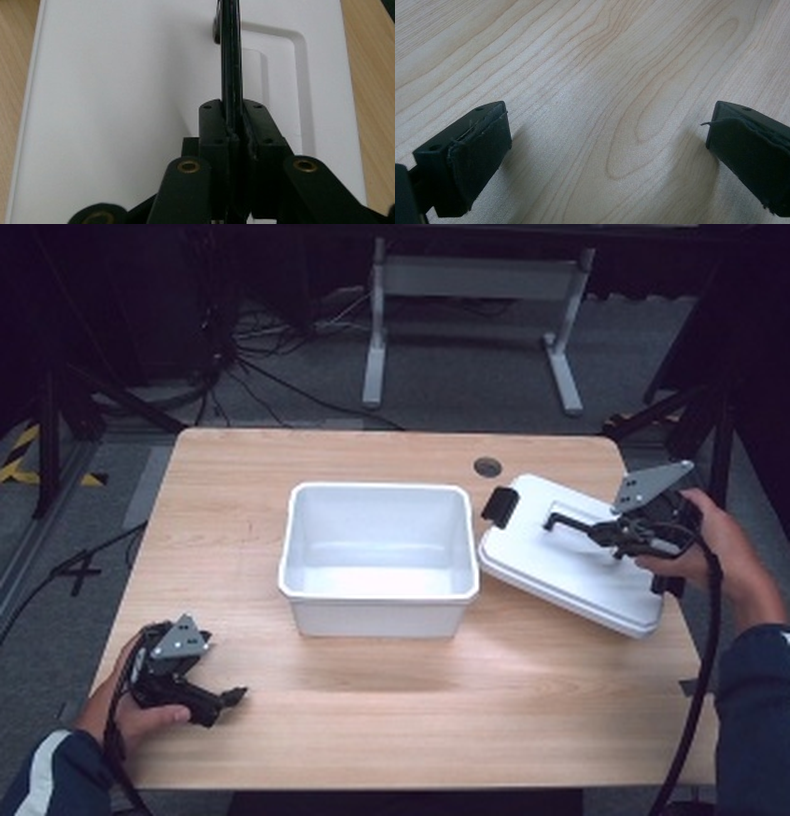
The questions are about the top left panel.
**Question:** does the black handle at (231, 47) sit further than 7 inches away from the lens
Answer yes or no.
**Answer:** No.

**Question:** Which of these two is further from the camera: the point at (394, 43), the point at (208, 155)?
**Answer:** point at (394, 43)

**Question:** Give an estimate of the distance between the point at (269, 135) and the black handle at (231, 47). Use inches. Number only.
**Answer:** 1.6

**Question:** What's the range from the camera to the point at (267, 146), in inches? Number only.
**Answer:** 3.0

**Question:** From where this photo was taken, how far away is the point at (192, 111), in inches? Number only.
**Answer:** 7.1

**Question:** Compared to the point at (266, 128), how much farther from the lens is the point at (358, 8), in inches? Number only.
**Answer:** 9.4

**Question:** Estimate, in the real 3D scene, the distance from the point at (394, 43) to the point at (208, 155). Use inches. Number only.
**Answer:** 14.3

